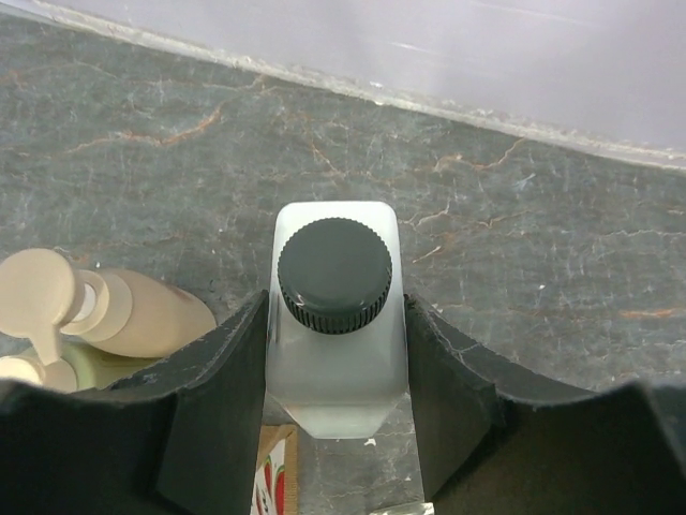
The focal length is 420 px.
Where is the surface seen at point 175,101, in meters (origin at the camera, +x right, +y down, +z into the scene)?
(-0.194, -0.182, 0.481)

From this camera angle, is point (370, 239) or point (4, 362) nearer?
point (370, 239)

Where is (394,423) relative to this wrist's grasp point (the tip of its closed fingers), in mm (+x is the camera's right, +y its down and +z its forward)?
(51, 138, 243)

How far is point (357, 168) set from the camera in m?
0.456

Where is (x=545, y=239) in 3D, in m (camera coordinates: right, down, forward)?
(0.210, -0.020, 0.432)

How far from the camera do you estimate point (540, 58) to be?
383mm

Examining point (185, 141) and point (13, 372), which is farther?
point (185, 141)

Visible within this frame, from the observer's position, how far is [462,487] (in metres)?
0.078

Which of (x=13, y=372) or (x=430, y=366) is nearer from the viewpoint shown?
(x=430, y=366)

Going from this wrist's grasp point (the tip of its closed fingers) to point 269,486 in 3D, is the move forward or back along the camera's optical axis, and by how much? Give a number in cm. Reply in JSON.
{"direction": "forward", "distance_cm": 18.7}

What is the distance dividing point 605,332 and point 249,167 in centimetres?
40.3

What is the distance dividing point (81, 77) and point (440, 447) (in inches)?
22.87

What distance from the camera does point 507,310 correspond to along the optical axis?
41.6 centimetres

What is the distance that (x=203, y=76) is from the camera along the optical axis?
0.488m

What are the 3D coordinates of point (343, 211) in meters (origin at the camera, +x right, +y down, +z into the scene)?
(0.000, -0.018, 0.158)

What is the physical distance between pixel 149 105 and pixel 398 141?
0.950 feet

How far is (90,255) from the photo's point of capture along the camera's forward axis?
43.9 cm

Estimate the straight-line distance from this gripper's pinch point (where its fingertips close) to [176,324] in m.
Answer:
0.217

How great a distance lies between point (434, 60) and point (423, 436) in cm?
40.2

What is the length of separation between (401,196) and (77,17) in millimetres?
452

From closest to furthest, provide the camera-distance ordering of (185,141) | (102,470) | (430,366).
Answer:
(102,470), (430,366), (185,141)

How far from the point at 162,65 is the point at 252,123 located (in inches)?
5.43

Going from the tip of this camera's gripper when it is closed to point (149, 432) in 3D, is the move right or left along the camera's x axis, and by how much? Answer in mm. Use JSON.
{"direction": "left", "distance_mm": 22}

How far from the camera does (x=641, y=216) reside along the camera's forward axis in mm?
436

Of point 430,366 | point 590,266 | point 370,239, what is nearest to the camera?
point 430,366

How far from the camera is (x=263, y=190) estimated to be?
452mm

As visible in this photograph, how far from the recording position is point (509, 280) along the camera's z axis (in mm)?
423
